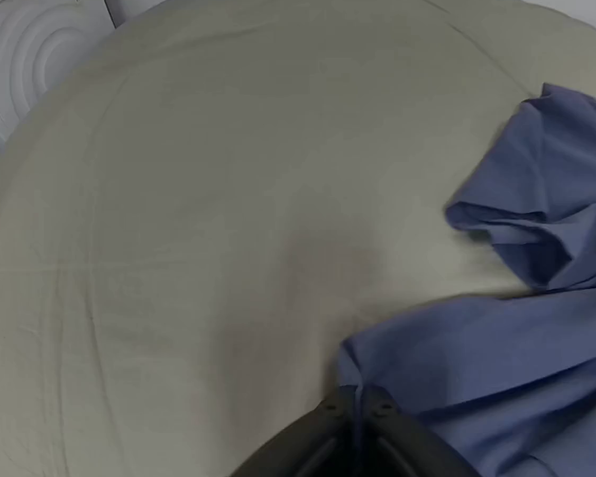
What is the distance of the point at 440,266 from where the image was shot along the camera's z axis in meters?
0.15

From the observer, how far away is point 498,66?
0.25 meters

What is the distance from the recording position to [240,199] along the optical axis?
7.69 inches

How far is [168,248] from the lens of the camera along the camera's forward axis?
18.6 centimetres

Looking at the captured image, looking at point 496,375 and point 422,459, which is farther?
point 496,375

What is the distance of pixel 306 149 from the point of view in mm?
210

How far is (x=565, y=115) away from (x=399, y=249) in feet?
0.63

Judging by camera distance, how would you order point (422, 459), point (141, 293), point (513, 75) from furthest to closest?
point (513, 75) > point (141, 293) > point (422, 459)

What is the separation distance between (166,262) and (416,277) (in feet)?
0.49

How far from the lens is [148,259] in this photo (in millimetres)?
185

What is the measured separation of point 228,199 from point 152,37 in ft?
1.68

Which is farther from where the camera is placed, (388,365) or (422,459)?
(388,365)

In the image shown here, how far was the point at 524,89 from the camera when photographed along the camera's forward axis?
22.8 centimetres

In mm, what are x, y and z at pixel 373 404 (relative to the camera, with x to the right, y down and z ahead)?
(23, 55, 86)

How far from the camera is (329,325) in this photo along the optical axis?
0.14 m

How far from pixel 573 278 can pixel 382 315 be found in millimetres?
119

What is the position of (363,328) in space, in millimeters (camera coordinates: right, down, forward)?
(32, 44, 141)

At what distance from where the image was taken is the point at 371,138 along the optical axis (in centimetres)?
20.7

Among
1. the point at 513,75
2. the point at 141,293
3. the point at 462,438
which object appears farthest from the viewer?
the point at 513,75

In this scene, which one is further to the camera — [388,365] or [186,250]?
[186,250]

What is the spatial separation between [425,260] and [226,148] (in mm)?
166

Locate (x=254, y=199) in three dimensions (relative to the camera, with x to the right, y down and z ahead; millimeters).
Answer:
(-29, -25, 193)

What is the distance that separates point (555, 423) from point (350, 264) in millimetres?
147
